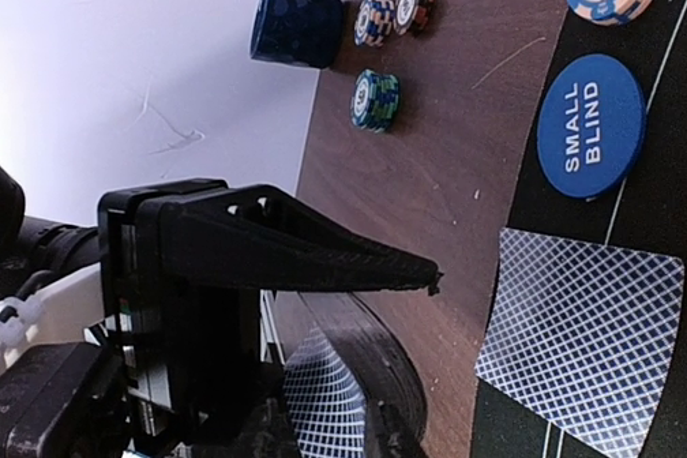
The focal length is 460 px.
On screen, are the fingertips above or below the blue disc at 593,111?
Below
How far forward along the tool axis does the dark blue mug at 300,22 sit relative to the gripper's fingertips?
Approx. 41.0 cm
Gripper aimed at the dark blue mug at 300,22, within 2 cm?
No
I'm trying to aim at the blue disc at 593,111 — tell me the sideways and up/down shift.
Right: 8.8 cm; up: 5.4 cm
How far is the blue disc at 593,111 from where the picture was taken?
Approx. 13.2 cm
